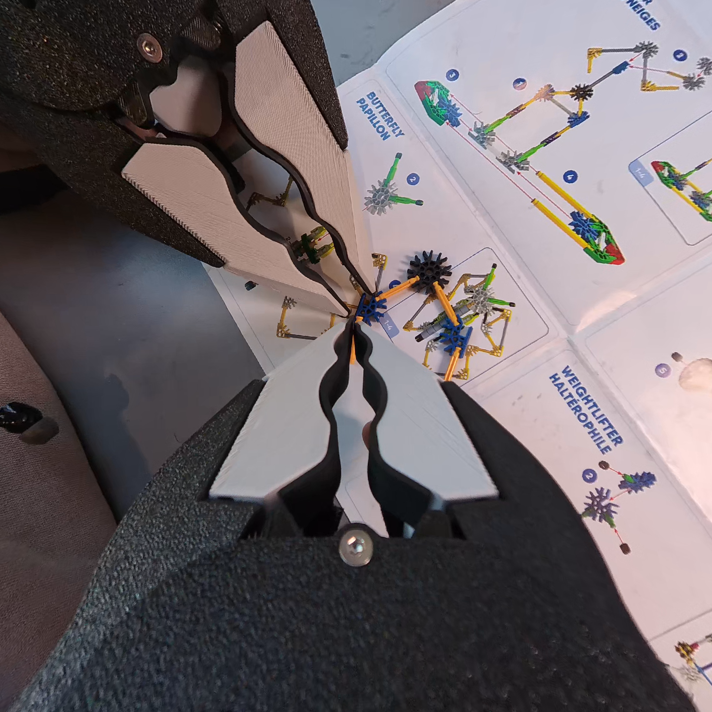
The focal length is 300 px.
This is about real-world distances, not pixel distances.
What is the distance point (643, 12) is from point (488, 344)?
193 millimetres

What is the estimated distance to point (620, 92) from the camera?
0.509 ft

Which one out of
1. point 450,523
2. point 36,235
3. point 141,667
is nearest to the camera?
point 141,667

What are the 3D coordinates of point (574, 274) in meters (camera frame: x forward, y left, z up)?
(0.152, -0.111, 0.042)

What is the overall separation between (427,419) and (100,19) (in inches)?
5.34

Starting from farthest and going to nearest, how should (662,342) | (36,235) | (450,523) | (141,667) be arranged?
(36,235), (662,342), (450,523), (141,667)

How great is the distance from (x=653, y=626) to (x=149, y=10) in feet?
0.967

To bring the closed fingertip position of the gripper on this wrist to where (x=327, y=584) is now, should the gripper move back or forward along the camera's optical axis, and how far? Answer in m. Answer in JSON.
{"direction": "back", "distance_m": 0.105}

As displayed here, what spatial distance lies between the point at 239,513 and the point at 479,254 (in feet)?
0.517

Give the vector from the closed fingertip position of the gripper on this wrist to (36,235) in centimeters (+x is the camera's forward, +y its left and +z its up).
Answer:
(3.5, 20.1, 6.1)

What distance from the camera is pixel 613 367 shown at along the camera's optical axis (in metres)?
0.147

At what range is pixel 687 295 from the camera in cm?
14.6

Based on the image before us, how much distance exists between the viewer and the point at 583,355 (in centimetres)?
14.9

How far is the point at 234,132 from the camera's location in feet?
0.463

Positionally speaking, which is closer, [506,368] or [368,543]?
[368,543]

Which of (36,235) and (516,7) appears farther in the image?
(36,235)

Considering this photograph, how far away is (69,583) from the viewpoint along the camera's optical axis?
134mm

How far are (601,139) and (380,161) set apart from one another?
0.114m

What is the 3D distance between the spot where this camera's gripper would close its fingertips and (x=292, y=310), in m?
0.040

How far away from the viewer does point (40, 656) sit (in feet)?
0.382

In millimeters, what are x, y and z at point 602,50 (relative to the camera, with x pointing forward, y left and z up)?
(158, -130, 162)

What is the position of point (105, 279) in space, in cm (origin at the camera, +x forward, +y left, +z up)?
(18.1, 15.1, 4.7)

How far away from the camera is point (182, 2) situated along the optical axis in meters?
0.080

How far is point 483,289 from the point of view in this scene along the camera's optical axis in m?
0.157

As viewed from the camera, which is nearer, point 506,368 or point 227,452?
point 227,452

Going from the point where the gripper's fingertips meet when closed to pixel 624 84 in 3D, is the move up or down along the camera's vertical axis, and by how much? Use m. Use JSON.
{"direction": "up", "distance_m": 0.127}

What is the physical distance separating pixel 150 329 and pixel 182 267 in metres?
0.041
